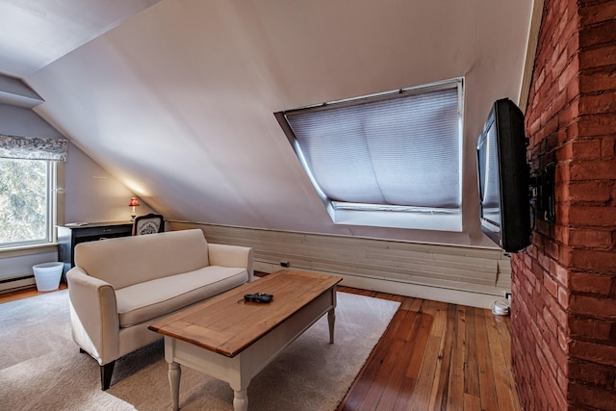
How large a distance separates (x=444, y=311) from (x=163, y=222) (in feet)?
13.4

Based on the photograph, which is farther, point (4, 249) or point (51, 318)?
point (4, 249)

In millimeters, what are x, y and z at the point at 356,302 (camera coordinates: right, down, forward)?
(538, 1077, 3211)

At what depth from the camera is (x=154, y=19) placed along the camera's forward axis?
198cm

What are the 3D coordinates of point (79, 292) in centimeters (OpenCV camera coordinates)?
(-152, 58, 193)

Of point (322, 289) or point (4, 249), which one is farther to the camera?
point (4, 249)

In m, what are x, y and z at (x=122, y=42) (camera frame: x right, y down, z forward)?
(-1.46, -1.28, 2.28)

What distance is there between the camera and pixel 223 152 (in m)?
3.07

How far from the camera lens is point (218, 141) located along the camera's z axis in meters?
2.95

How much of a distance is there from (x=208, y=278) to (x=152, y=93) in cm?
177

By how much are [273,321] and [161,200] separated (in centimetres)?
411

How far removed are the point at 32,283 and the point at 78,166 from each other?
1709mm

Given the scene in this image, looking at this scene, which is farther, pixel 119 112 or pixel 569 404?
pixel 119 112

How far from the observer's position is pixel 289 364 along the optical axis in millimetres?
2047

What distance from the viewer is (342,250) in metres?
3.73

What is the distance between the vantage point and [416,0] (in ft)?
4.72

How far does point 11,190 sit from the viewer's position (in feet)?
12.3

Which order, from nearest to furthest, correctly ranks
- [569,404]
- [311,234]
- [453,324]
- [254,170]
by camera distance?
[569,404], [453,324], [254,170], [311,234]

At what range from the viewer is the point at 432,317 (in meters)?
2.85

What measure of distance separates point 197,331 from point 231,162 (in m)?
2.04

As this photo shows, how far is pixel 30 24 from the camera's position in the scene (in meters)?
2.07

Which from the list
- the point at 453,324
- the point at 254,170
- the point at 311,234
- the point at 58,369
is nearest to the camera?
the point at 58,369

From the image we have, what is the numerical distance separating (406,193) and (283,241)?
197cm
